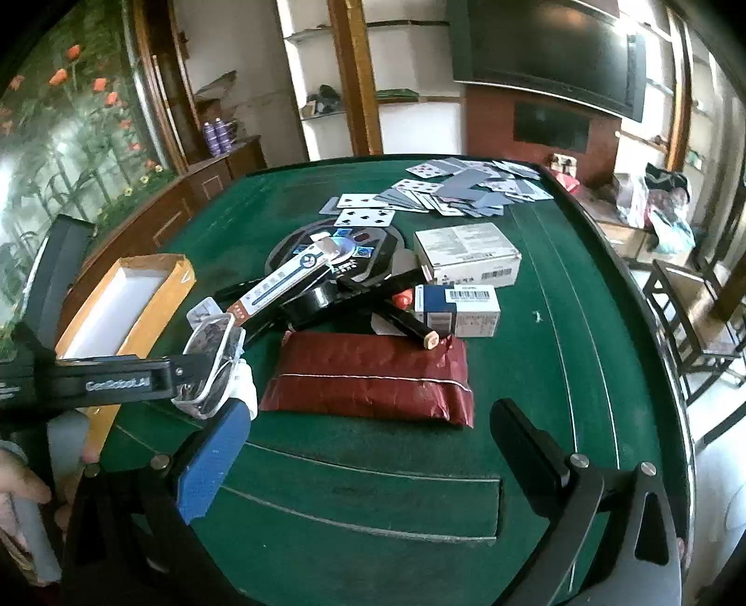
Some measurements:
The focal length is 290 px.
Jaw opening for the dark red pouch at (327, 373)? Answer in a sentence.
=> My estimate is 70 mm.
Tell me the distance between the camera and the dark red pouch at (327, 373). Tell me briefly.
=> About 226 mm from the camera.
